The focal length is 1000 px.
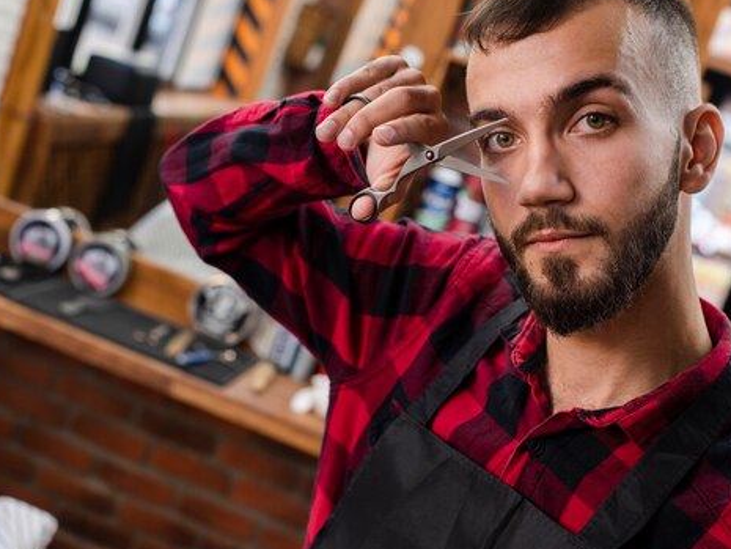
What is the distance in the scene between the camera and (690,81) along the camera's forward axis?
1.31 meters

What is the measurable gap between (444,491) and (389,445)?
113 mm

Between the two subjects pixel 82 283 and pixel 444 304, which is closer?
pixel 444 304

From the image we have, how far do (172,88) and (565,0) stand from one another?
3.55 meters

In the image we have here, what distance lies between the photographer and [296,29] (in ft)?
12.5

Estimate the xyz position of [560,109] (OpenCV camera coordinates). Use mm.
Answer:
(235, -199, 1209)

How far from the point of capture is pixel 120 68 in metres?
3.57

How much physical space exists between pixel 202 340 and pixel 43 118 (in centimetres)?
106

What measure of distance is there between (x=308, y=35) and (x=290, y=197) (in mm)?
2236

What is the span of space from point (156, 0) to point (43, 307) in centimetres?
271

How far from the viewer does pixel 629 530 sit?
114 cm

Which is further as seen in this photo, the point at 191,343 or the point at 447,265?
the point at 191,343

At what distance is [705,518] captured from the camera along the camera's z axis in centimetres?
112

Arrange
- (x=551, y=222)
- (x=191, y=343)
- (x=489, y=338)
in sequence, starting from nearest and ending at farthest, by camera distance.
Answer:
(x=551, y=222)
(x=489, y=338)
(x=191, y=343)

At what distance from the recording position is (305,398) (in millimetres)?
2497

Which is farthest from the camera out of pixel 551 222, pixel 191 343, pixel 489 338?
pixel 191 343

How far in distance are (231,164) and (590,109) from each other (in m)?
0.61

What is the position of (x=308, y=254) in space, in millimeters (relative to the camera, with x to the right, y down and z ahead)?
(-91, -33, 1599)

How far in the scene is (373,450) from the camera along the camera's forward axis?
4.59 ft

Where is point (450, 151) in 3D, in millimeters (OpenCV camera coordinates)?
(110, -159, 1293)

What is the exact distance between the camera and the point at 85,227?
2.95m

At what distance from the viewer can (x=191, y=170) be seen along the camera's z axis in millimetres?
1647

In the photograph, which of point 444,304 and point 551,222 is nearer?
point 551,222
